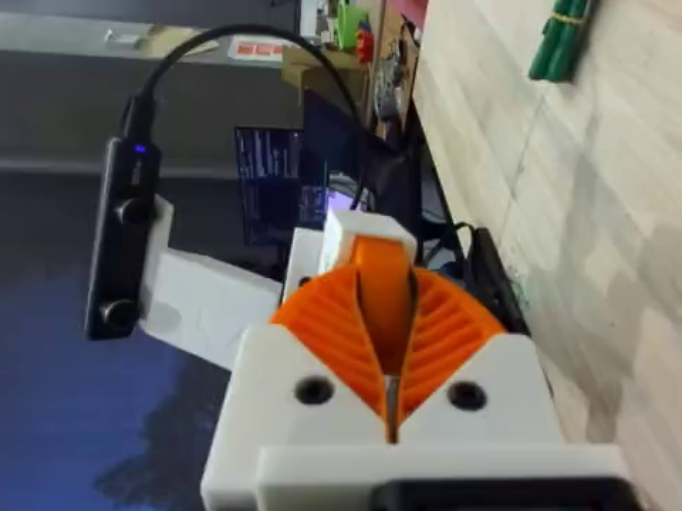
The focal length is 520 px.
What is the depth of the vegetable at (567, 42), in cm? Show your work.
True size: about 2.9 cm
Opposite edges: (542, 33), (582, 47)
Apparent size = sqrt((582 - 542)^2 + (47 - 33)^2) = 42 px
Depth = focal length * true size / apparent size = 520 * 2.9 / 42 = 35.9 cm
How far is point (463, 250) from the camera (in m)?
0.58
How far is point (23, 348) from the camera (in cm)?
199.8
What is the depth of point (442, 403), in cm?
13.2
